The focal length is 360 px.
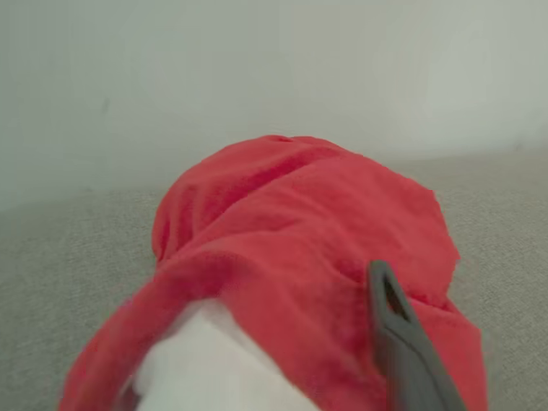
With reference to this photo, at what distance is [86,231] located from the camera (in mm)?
216

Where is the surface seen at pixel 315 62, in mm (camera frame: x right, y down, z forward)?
(44, -148, 381)

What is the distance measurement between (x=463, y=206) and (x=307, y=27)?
9.17 inches

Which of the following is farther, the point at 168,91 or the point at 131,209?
the point at 168,91

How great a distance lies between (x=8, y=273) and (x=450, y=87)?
1.599 feet

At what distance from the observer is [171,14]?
0.32 meters

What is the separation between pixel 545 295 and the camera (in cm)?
16.2

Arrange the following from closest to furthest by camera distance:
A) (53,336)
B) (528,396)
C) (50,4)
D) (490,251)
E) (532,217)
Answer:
(528,396)
(53,336)
(490,251)
(532,217)
(50,4)

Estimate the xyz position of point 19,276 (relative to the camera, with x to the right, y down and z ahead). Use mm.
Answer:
(-124, 35, 190)

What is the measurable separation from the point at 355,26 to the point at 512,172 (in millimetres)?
217

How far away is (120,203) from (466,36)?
1.393ft

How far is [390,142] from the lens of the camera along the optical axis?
0.47 metres

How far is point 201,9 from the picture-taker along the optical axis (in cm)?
32.7

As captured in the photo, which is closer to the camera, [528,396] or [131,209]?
[528,396]

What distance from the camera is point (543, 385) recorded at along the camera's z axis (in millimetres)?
121

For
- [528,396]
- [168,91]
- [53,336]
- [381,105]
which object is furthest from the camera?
[381,105]

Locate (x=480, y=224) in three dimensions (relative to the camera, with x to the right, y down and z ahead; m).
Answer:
(0.140, 0.011, 0.220)

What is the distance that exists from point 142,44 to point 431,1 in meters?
0.29

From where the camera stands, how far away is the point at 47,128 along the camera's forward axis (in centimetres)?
34.5

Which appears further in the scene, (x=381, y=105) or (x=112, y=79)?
(x=381, y=105)

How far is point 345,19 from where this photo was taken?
0.37 metres

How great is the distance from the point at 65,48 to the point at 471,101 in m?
0.47

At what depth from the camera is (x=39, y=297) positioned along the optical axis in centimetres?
17.6
